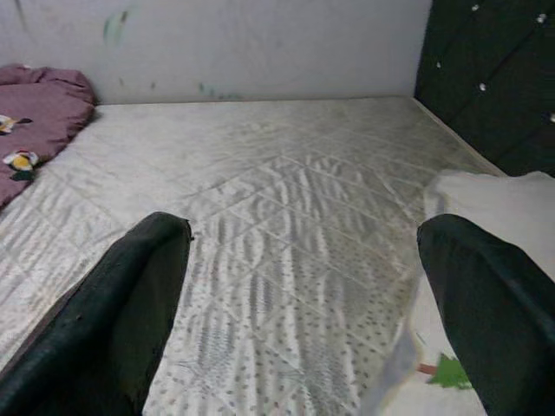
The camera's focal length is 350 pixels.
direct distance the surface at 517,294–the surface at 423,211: 75.7 cm
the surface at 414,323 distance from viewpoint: 42.8 cm
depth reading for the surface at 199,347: 51.3 cm
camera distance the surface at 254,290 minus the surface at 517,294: 53.1 cm
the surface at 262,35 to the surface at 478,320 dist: 132.6 cm
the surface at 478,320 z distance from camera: 7.7 cm
